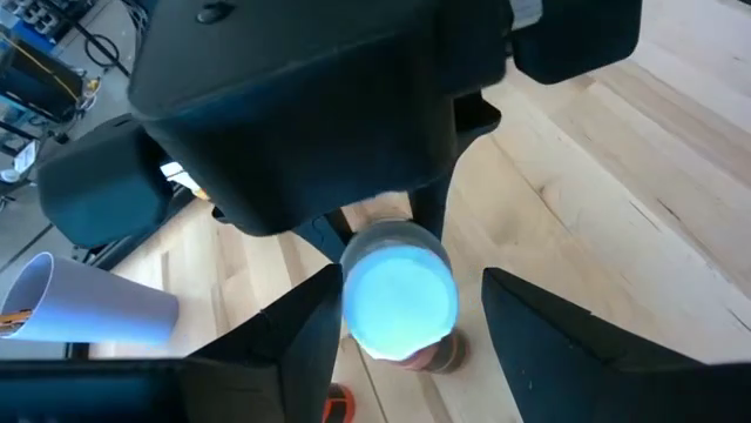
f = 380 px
How far back from the lens is the white cap located at (400, 287)?
About 3.3 in
Please report the left/right offset of the white cap located at (400, 287) from the gripper.
Left by 0.2 in
